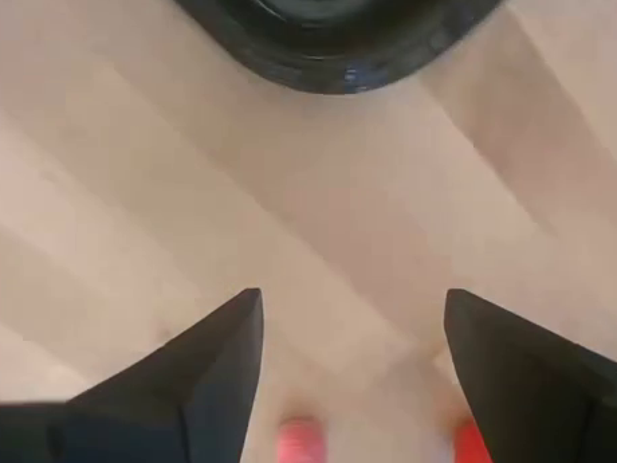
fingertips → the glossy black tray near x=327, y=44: 12.7 centimetres.
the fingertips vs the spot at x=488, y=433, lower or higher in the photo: Higher.
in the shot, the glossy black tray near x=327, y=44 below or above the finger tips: Above.
